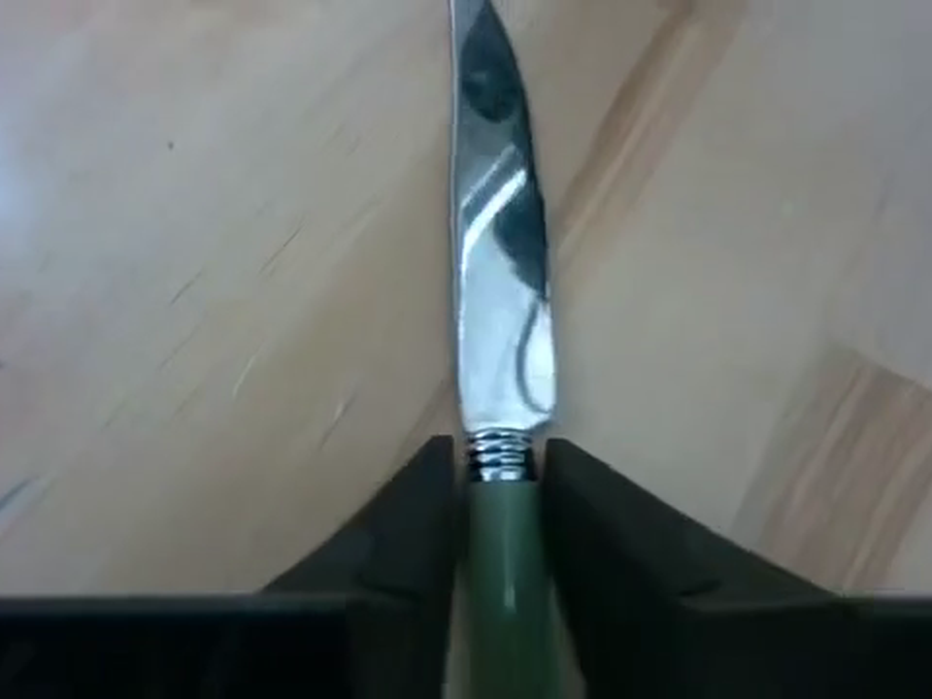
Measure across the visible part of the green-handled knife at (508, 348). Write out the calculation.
Real size ≈ 1.5 cm
Edge pixels: (454, 351), (553, 347)
Size in pixels = √((553 - 454)² + (351 - 347)²) = 99 px
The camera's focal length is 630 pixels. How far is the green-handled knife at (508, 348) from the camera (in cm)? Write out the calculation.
Distance = focal length × real size / size in pixels = 630 × 1.5 / 99 = 9.5 cm
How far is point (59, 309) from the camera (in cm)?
10.7
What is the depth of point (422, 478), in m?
0.087
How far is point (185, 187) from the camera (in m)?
0.115
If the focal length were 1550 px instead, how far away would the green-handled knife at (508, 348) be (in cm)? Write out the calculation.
Distance = focal length × real size / size in pixels = 1550 × 1.5 / 99 = 23.5 cm
